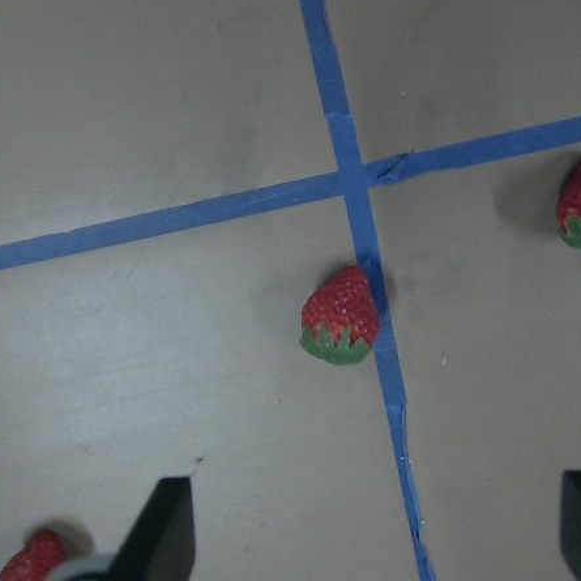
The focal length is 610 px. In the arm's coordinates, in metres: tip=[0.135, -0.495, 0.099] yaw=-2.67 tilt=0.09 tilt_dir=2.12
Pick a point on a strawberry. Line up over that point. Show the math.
Strawberry: at (341, 323)
Where the gripper would land: (355, 355)
Offset right in the image ≈ -0.007 m
Offset up in the image ≈ 0.025 m
Image right, in the arm's axes = (cos(yaw), sin(yaw)) = (cos(-2.67), sin(-2.67)) = (-0.891, -0.454)
Image up, in the arm's axes = (-sin(yaw), cos(yaw)) = (0.454, -0.891)
Move = offset right · image right + offset up · image up = -0.007 · (-0.891, -0.454) + 0.025 · (0.454, -0.891) = (0.018, -0.019) m
New position = tip + move = (0.135, -0.495) + (0.018, -0.019) = (0.153, -0.514) m
Distance to move = √(0.018² + (-0.019)²) = 0.026 m
Lined up before the move (within 0.02 m)? 0.026 ≥ 0.02, so no
